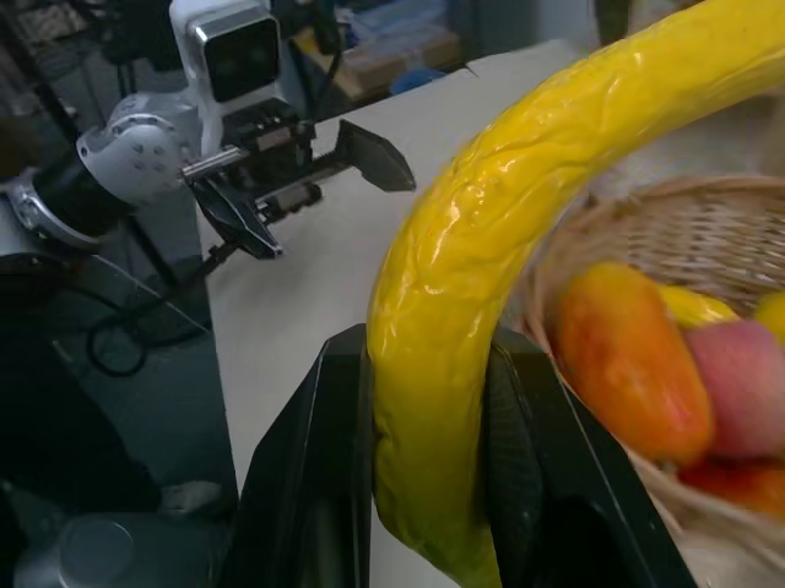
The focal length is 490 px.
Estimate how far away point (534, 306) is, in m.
0.241
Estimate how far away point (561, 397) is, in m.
0.069
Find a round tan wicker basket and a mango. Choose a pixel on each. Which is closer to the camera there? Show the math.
Round tan wicker basket: pixel (707, 235), depth ~ 29.0 cm
Mango: pixel (622, 354), depth ~ 21.5 cm
Depths: 21.5 < 29.0
Closer to the camera: mango
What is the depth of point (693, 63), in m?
0.072
